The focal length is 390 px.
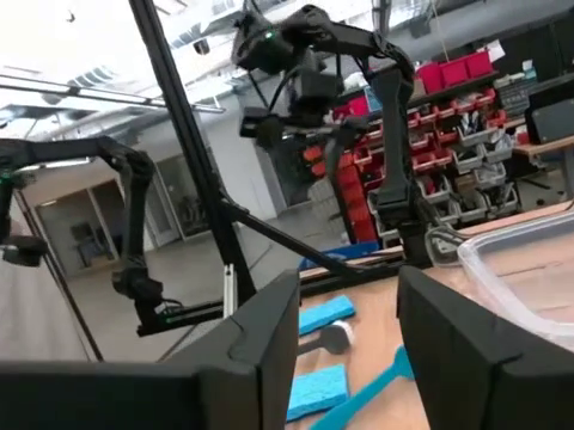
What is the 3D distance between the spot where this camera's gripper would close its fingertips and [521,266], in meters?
0.31

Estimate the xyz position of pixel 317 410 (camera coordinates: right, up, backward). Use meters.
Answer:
(0.033, -0.212, -0.414)

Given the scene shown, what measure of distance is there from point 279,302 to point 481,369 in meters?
0.04

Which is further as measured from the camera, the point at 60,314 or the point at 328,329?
the point at 60,314

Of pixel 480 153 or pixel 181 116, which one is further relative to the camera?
pixel 480 153

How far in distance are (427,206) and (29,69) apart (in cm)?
403.9

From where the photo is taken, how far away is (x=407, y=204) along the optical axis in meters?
0.69

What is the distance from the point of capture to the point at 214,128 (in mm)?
5017

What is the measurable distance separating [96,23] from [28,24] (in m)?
0.56

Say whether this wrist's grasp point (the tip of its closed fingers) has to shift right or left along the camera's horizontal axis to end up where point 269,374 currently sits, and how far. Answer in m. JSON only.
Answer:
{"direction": "left", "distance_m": 0.019}

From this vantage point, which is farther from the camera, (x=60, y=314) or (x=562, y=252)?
(x=60, y=314)

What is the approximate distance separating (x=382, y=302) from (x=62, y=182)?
5016 mm

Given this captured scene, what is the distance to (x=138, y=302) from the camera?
875mm

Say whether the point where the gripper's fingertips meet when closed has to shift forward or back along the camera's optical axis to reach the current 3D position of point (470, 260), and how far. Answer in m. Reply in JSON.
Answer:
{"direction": "forward", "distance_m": 0.192}

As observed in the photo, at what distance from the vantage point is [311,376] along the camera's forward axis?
46.3cm

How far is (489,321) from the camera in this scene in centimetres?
7.0

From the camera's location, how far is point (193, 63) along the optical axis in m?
4.58

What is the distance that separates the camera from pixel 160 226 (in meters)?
5.10

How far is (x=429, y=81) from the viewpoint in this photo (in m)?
2.14

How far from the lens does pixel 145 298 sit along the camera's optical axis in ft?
2.84

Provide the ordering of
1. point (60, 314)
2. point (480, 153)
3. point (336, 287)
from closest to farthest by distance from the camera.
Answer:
point (336, 287), point (480, 153), point (60, 314)

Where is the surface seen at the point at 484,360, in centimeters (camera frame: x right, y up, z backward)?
(3.2, -2.3, -6.0)

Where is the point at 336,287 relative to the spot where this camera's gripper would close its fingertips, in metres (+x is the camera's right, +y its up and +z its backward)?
(0.082, -0.123, -0.651)

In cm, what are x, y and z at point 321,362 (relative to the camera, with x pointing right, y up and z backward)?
(4.6, -20.0, -51.8)

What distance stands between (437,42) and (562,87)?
3.03 metres

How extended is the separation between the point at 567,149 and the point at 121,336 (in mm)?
3699

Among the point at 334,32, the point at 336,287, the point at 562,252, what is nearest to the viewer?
the point at 562,252
